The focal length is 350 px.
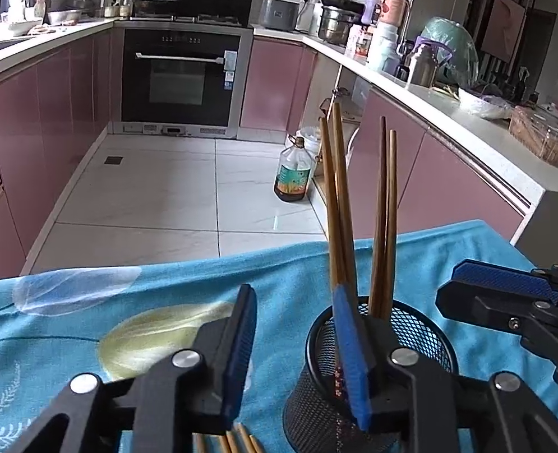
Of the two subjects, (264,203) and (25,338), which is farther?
(264,203)

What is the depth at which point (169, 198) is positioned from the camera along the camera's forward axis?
1.65 meters

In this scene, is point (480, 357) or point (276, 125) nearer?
point (480, 357)

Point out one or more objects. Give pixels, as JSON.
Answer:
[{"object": "black mesh cup", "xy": [325, 426]}]

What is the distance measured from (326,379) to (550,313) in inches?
4.06

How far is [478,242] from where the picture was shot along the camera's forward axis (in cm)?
44.2

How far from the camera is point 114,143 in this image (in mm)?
2021

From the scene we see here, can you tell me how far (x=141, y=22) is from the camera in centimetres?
171.9

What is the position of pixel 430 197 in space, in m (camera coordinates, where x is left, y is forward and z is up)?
(-0.401, 0.849, 0.073)

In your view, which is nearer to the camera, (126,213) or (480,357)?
(480,357)

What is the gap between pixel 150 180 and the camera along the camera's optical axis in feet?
5.72

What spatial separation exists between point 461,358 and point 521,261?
250 millimetres

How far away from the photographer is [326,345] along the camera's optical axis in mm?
172

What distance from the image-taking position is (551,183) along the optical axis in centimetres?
51.0

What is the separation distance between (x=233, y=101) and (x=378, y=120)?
4.254 feet

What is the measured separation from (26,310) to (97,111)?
194.0 cm

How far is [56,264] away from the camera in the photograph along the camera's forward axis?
1142 mm

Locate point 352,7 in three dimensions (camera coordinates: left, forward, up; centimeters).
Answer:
(-40.0, 161.1, 121.3)
